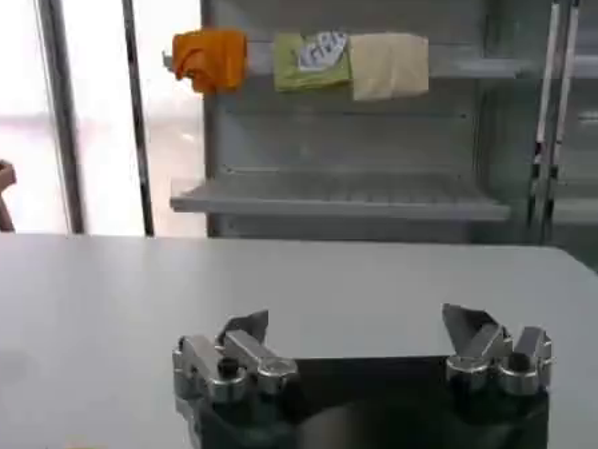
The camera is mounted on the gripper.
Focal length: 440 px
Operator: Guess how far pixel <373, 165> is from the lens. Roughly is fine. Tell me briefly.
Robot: That's 1.5 metres.
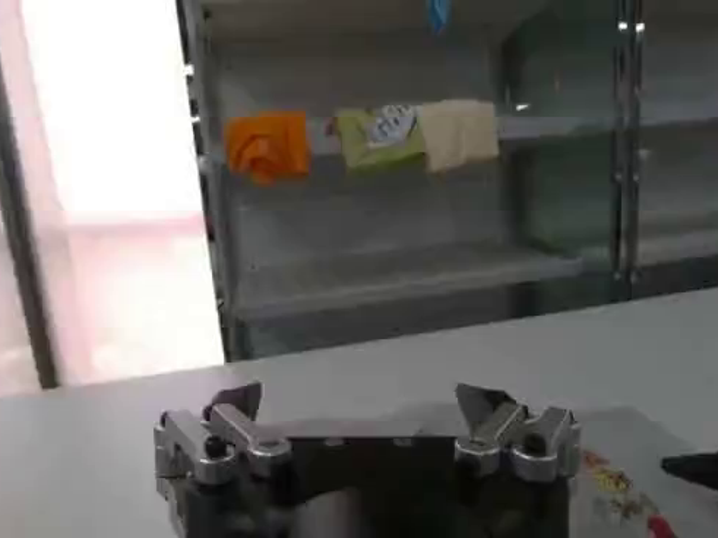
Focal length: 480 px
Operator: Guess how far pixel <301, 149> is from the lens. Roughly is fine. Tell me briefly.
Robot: That's 1.1 metres.
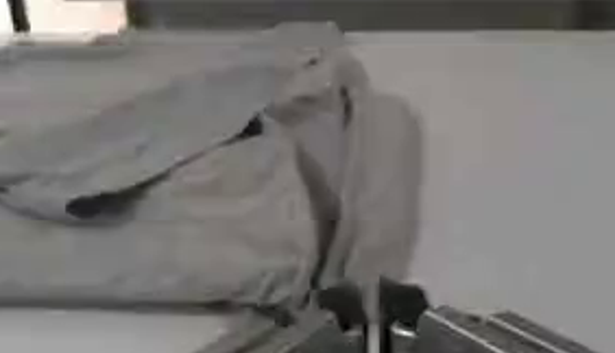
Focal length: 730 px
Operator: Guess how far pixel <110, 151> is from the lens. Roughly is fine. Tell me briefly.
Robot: That's 0.4 metres.
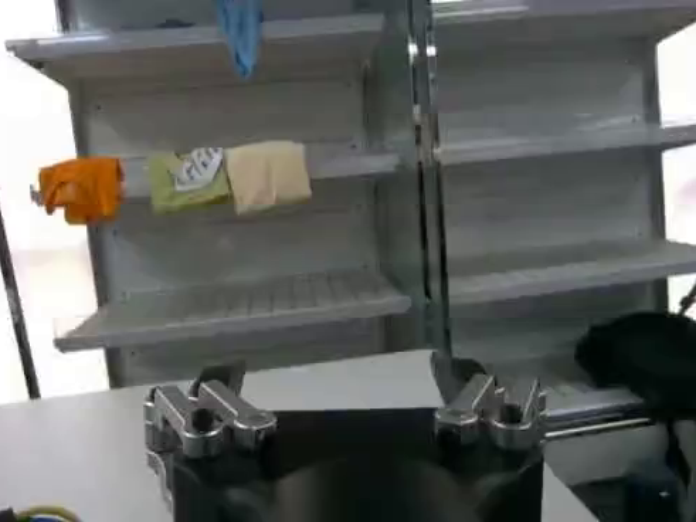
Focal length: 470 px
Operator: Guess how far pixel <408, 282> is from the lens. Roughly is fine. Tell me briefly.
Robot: That's 1.3 metres.
